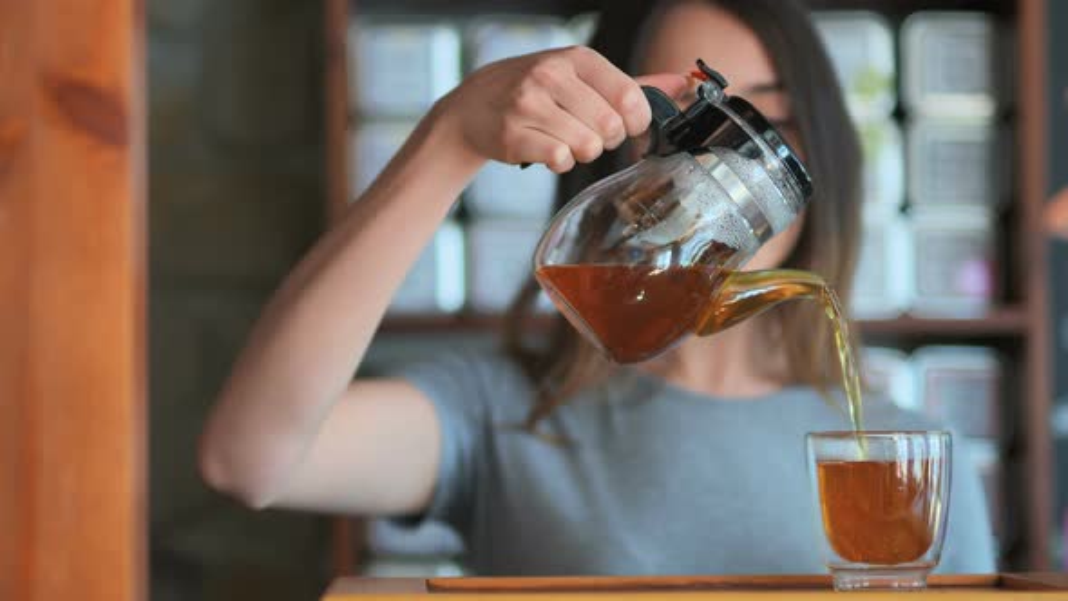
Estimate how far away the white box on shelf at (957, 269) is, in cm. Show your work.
Edge pixels: (953, 208), (953, 318)
True span ≈ 17.7 cm
Apparent span = 318 − 208 = 110 px
Focal length ≈ 1300 px
Depth = focal length × true span / apparent span = 1300 × 17.7 / 110 = 209.2 cm
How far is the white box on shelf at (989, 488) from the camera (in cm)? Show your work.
Edge pixels: (961, 435), (1003, 548)
True span ≈ 19.4 cm
Apparent span = √((1003 − 961)² + (548 − 435)²) = 121 px
Depth = focal length × true span / apparent span = 1300 × 19.4 / 121 = 208.4 cm
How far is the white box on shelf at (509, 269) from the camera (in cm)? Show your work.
Edge pixels: (503, 219), (503, 311)
True span ≈ 14.9 cm
Apparent span = 311 − 219 = 92 px
Depth = focal length × true span / apparent span = 1300 × 14.9 / 92 = 210.5 cm
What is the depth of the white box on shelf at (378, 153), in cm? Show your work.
Edge pixels: (413, 121), (352, 196)
True span ≈ 15.7 cm
Apparent span = √((413 − 352)² + (196 − 121)²) = 97 px
Depth = focal length × true span / apparent span = 1300 × 15.7 / 97 = 210.4 cm
